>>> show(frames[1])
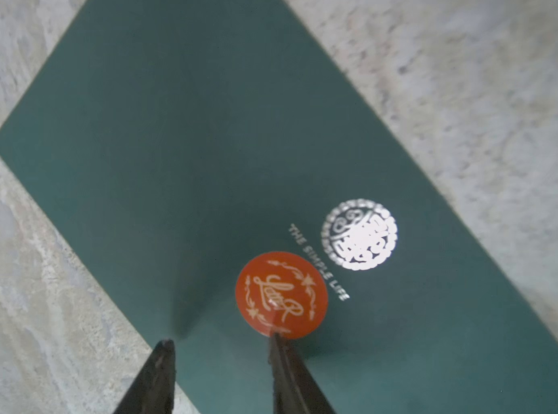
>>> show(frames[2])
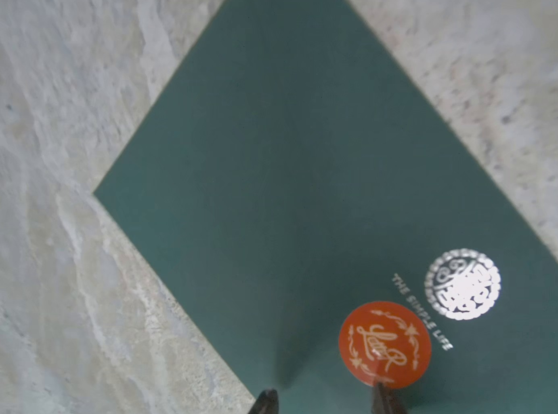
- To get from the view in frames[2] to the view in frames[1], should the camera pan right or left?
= right
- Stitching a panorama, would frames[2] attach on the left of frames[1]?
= yes
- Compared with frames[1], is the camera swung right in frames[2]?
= no
